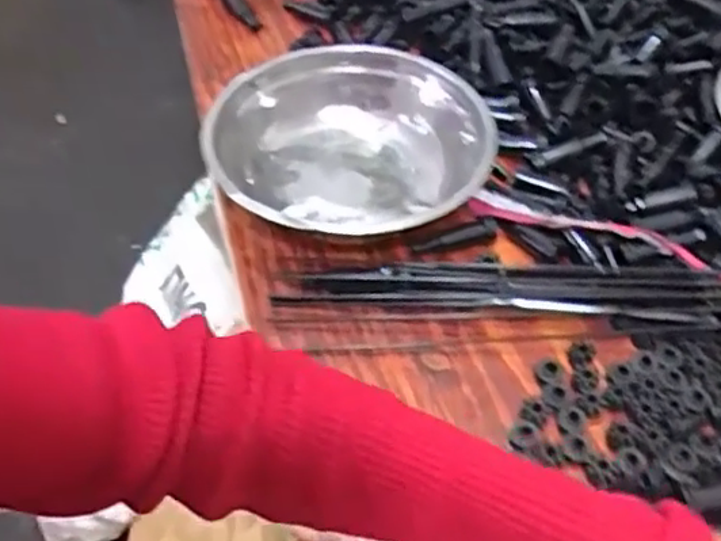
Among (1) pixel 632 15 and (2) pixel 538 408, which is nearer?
(2) pixel 538 408

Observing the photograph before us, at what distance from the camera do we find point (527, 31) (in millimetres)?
774

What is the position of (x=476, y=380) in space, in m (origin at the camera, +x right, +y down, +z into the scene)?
(0.079, 0.075, 0.554)

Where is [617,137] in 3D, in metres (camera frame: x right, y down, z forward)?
(0.219, -0.113, 0.679)

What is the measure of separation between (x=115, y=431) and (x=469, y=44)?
56.2 cm

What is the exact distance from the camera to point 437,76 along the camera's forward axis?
67.4 centimetres

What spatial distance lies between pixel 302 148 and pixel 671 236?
1.032 ft

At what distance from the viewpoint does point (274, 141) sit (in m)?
0.70

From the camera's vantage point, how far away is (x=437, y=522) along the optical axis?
357mm

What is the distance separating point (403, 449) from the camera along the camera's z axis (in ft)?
1.15

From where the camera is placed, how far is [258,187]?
66.8cm

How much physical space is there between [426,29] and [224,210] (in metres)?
0.30

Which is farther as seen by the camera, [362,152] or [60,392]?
[362,152]

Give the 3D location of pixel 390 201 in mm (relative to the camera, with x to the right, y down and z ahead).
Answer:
(25, -57, 660)

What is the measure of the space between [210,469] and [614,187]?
0.41 metres

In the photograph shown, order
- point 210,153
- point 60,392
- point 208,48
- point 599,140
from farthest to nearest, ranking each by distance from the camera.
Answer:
point 208,48 → point 599,140 → point 210,153 → point 60,392

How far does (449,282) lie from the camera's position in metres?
0.58

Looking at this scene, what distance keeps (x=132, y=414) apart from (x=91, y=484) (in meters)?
0.04

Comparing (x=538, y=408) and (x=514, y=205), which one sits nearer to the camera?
(x=538, y=408)

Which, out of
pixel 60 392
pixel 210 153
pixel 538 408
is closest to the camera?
pixel 60 392

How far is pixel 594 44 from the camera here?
75.2 cm

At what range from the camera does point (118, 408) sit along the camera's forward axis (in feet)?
1.11

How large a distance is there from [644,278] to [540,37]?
11.63 inches
